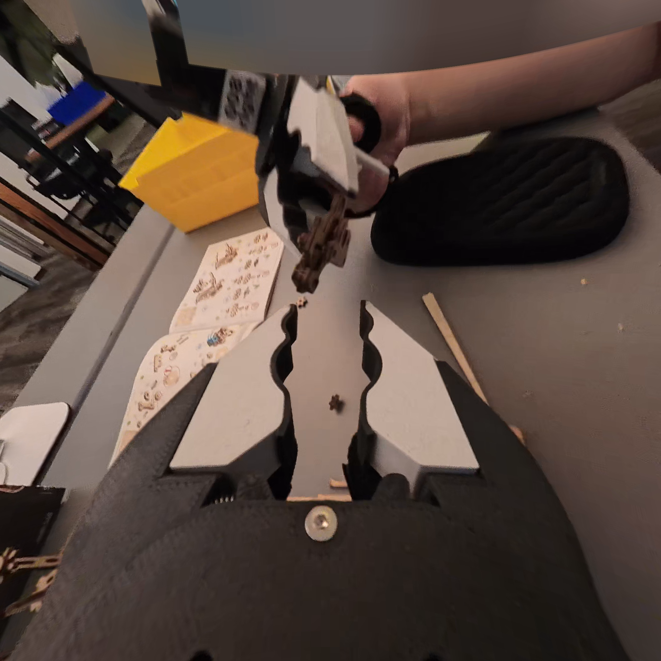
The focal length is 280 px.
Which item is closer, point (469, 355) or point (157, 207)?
point (469, 355)

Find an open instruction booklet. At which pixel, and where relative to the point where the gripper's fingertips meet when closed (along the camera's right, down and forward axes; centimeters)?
[229,286], offset (-12.4, -4.0, 18.8)

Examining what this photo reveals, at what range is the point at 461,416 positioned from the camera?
75 millimetres

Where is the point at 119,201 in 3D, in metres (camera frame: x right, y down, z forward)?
(-1.531, -0.933, 2.013)

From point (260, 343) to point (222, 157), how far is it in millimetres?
361

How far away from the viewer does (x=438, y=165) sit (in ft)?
0.89

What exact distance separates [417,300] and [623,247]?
13.5 cm

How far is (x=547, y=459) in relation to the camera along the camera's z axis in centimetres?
14.7

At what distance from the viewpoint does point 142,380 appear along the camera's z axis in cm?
29.4

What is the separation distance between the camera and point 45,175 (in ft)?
6.52

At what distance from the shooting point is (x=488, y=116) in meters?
0.26

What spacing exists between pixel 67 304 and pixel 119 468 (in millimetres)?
3331

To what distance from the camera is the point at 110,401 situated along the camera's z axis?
1.048 ft

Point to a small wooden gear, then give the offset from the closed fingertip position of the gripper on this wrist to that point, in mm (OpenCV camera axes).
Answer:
(335, 402), offset (4, 67, 50)

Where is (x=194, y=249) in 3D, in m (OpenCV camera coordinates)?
(-0.212, -0.126, 0.432)

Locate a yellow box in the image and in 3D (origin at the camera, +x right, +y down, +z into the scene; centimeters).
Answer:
[200, 179], at (-18.0, -21.0, 38.5)

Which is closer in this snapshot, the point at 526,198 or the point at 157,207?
the point at 526,198

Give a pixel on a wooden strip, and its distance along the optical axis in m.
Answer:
(450, 339), 0.196 m

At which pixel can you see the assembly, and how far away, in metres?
(322, 247), 0.121 metres

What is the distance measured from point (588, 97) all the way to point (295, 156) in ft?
0.88

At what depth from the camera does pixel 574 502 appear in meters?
0.14

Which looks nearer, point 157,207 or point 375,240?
point 375,240
